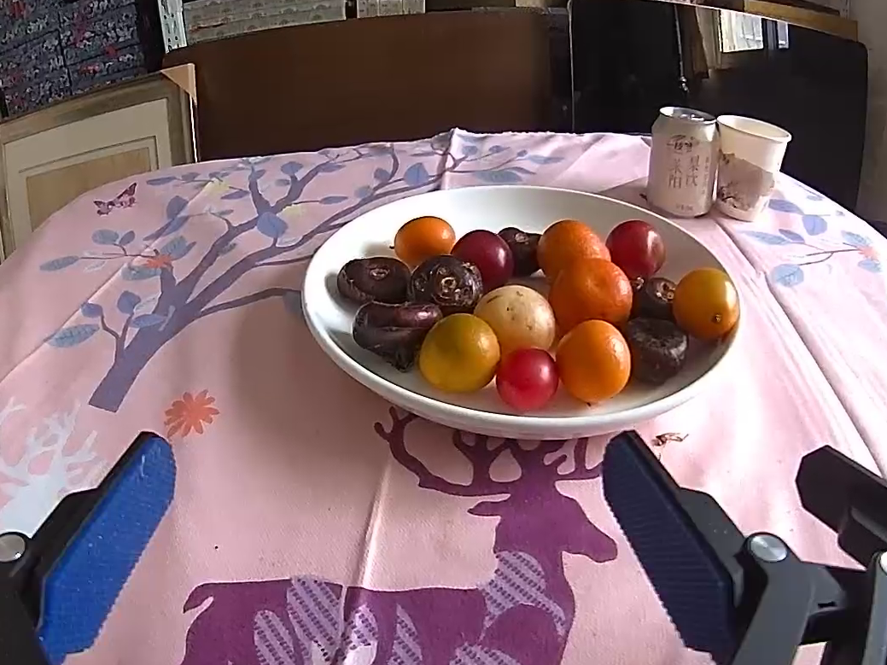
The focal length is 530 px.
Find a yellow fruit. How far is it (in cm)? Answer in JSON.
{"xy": [458, 360], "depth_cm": 23.0}
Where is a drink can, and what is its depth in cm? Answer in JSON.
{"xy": [681, 183], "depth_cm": 39.9}
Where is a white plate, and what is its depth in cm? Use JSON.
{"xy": [487, 206], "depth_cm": 39.5}
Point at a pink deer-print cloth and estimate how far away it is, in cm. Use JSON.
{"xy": [368, 606], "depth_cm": 16.5}
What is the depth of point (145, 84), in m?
1.059
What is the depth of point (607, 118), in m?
1.056
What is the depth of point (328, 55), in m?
1.094
